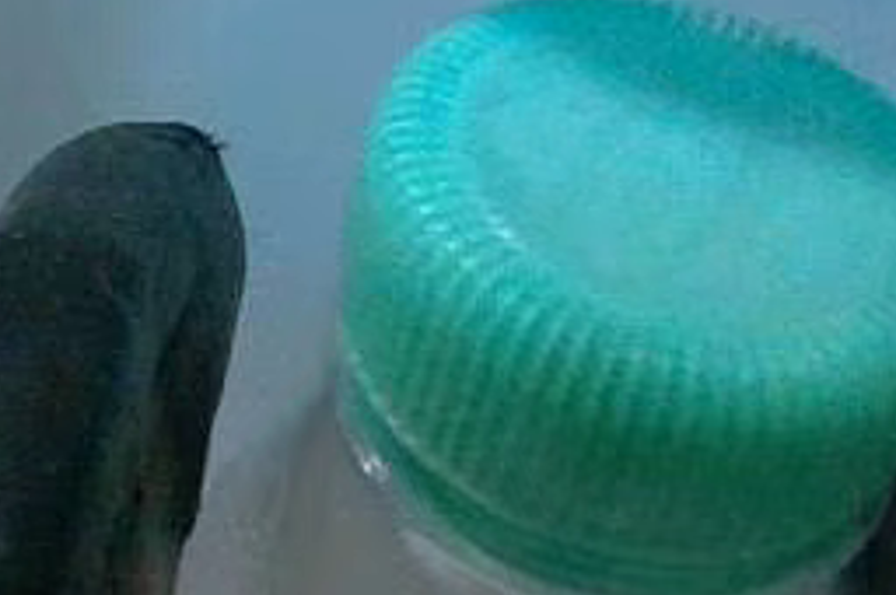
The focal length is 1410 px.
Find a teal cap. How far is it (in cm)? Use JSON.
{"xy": [666, 264], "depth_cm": 6.9}
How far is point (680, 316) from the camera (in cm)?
6.7
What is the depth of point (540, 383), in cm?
6.7
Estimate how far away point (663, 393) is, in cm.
6.6
